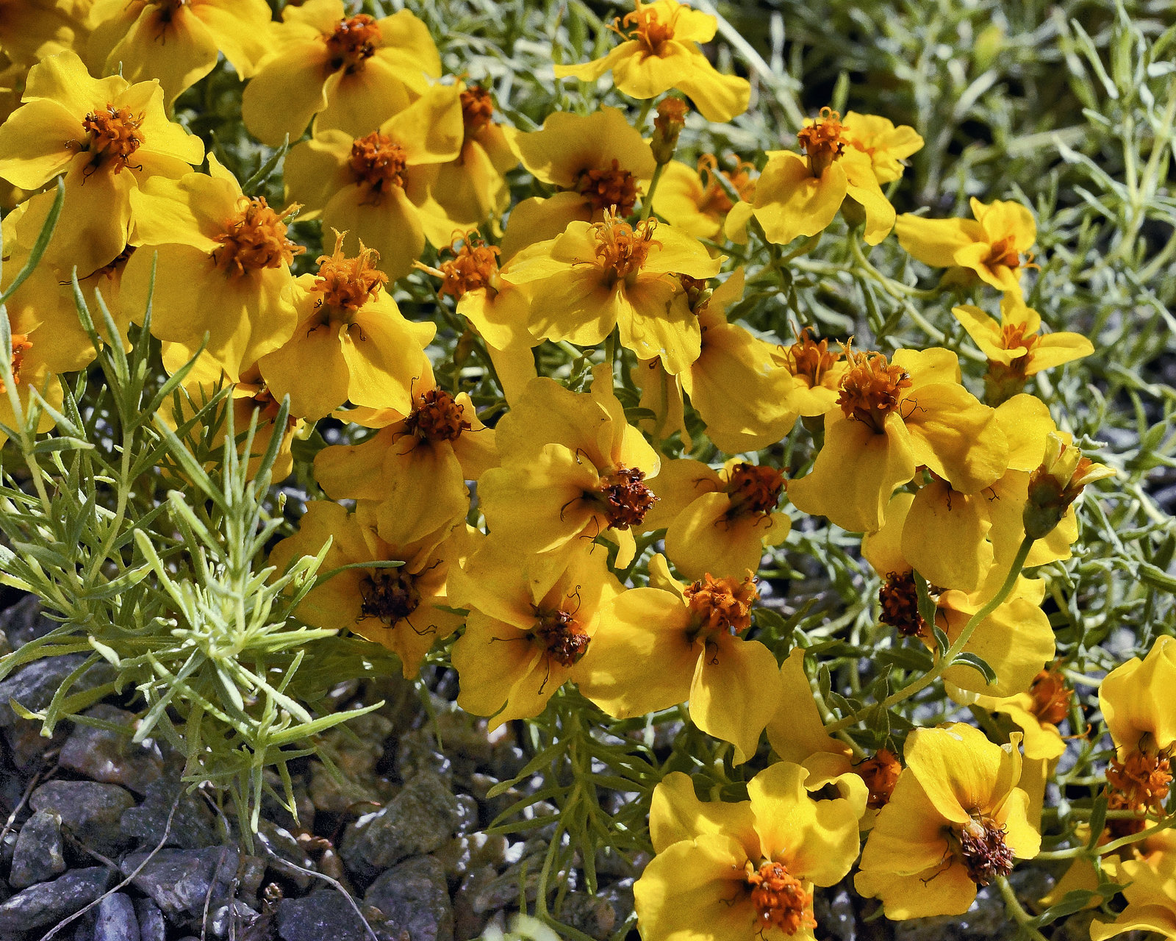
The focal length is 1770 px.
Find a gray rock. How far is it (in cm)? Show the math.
Location: (403, 826)
Edge pixels: (345, 860), (453, 795)
Apparent span = √((453 − 345)² + (860 − 795)²) = 126 px
Real span ≈ 2.0 cm
Depth = focal length × real span / apparent span = 1770 × 2.0 / 126 = 28.1 cm
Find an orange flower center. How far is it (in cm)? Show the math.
Location: (254, 240)
Edge pixels: (214, 264), (300, 207)
Apparent span = √((300 − 214)² + (264 − 207)²) = 103 px
Real span ≈ 1.5 cm
Depth = focal length × real span / apparent span = 1770 × 1.5 / 103 = 25.8 cm
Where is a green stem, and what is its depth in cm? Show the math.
Location: (952, 650)
Edge pixels: (827, 732), (1032, 546)
Apparent span = √((1032 − 827)² + (732 − 546)²) = 277 px
Real span ≈ 3.8 cm
Depth = focal length × real span / apparent span = 1770 × 3.8 / 277 = 24.3 cm
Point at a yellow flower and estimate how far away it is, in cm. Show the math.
Location: (899, 438)
Edge pixels: (791, 499), (972, 395)
Apparent span = √((972 − 791)² + (499 − 395)²) = 209 px
Real span ≈ 3.0 cm
Depth = focal length × real span / apparent span = 1770 × 3.0 / 209 = 25.4 cm
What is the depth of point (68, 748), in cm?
28.2
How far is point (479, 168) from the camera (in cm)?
29.6
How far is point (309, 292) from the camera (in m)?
0.258
